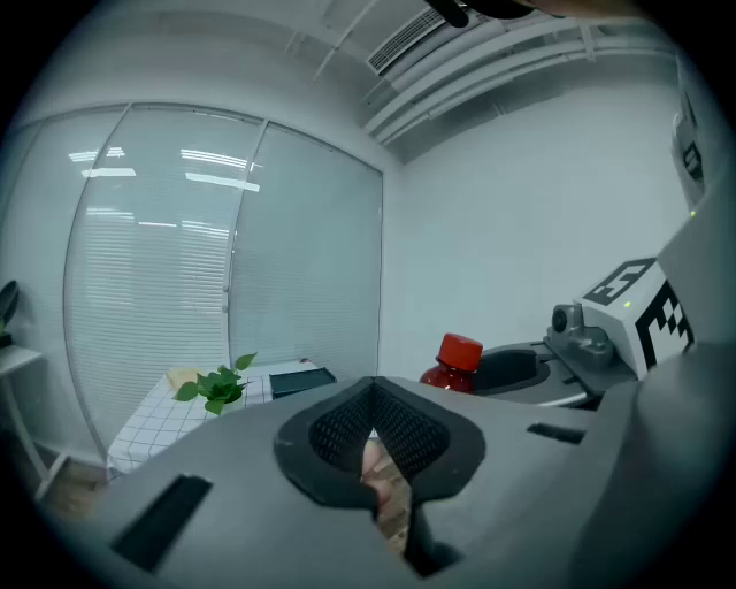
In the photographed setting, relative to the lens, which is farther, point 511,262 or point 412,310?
point 412,310

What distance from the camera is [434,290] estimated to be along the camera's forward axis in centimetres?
118.8

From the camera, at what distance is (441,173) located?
124.6 centimetres

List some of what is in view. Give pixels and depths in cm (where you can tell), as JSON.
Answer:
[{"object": "box", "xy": [301, 379], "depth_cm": 64.7}, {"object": "bottle", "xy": [457, 362]}]

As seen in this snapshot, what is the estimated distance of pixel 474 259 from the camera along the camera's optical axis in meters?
0.99

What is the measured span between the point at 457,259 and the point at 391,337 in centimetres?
74.8

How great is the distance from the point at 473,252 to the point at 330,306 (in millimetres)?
1010

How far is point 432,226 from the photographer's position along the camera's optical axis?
126.3cm

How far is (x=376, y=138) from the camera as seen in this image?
1.46m

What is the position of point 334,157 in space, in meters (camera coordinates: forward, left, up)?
(1.191, 0.289, 1.121)

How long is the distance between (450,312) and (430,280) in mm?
281

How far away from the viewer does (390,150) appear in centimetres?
157.5

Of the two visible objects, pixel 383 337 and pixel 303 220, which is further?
pixel 383 337

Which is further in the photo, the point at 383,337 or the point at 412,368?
the point at 383,337

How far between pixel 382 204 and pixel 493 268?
1083 mm

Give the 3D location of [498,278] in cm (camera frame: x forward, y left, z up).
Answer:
(86.2, -74.1, 8.5)

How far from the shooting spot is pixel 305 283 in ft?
3.50

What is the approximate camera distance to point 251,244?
86.4cm
